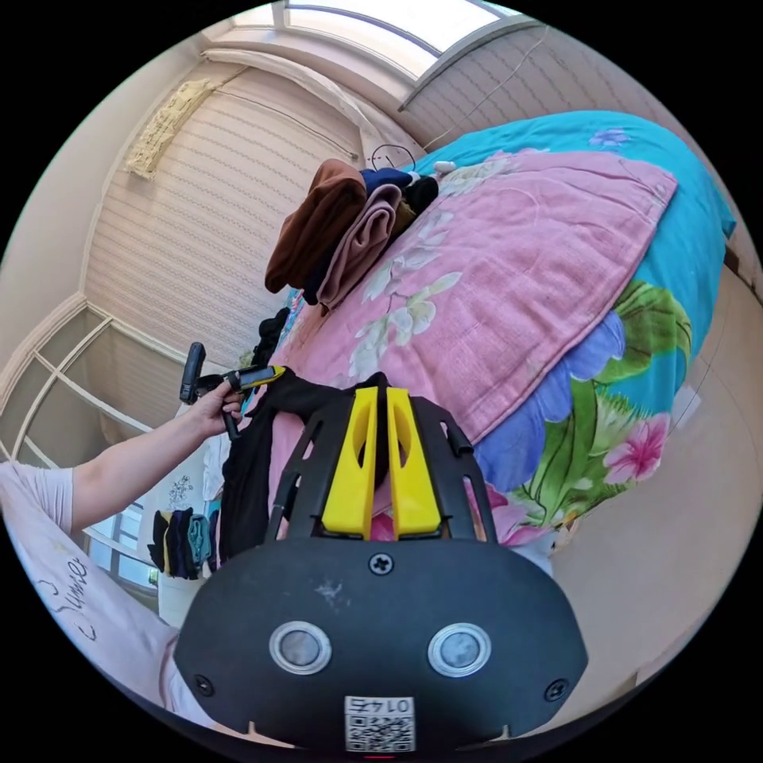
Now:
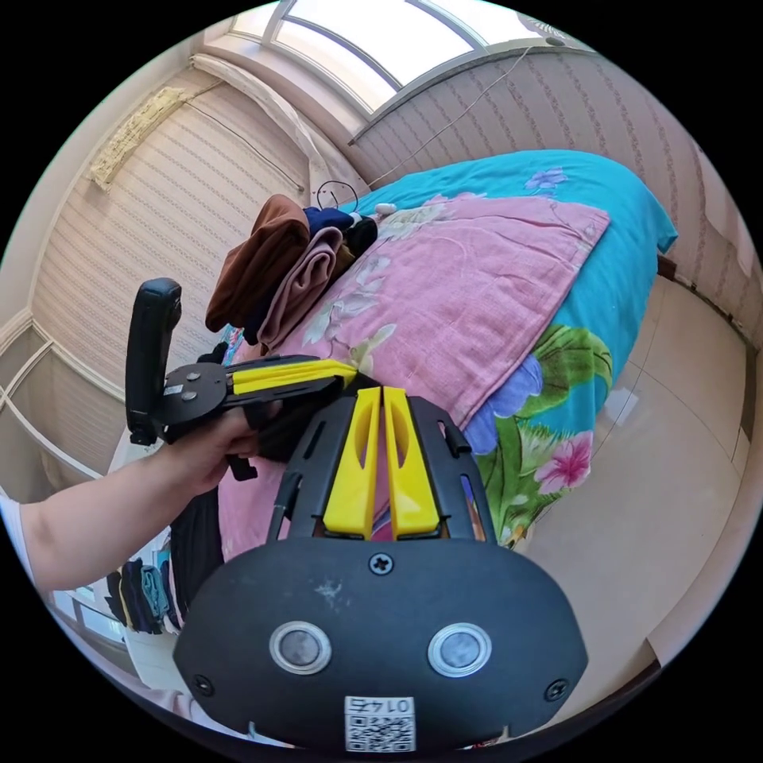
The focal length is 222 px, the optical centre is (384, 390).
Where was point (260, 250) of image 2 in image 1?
[316, 210]
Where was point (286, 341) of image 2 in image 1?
[345, 300]
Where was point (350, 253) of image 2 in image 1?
[410, 210]
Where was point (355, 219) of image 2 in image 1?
[414, 177]
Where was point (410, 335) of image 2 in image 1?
[478, 283]
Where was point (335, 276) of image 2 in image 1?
[396, 234]
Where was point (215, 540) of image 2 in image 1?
[263, 494]
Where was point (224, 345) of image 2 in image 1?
[286, 310]
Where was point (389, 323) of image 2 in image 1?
[454, 271]
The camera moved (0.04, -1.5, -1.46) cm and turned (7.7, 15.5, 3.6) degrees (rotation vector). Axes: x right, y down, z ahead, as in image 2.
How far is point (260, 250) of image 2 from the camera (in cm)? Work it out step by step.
Same point in image 1: (316, 210)
Lens distortion: too large to triangulate
Depth by eye ≈ 28.8 cm
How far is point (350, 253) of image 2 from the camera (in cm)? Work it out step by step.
Same point in image 1: (410, 210)
Lens distortion: too large to triangulate
Depth by eye ≈ 36.8 cm
